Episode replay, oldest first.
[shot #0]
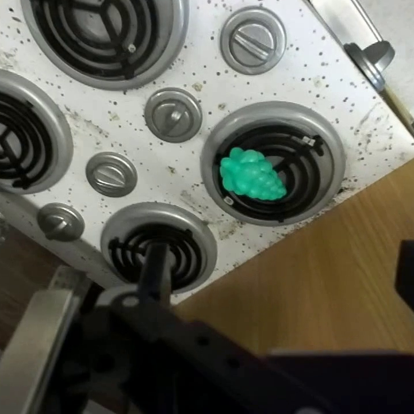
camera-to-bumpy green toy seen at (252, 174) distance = 34.3 centimeters.
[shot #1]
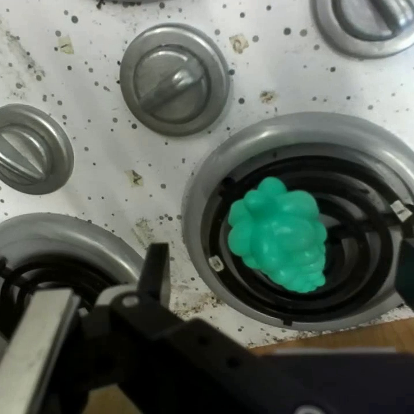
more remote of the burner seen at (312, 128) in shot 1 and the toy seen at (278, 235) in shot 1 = The burner.
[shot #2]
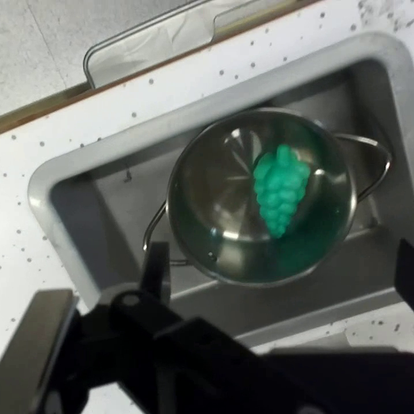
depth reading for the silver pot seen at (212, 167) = 30.0 centimeters.
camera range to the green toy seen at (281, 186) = 28.7 centimeters.
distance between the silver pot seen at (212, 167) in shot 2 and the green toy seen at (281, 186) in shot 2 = 5.1 centimeters.
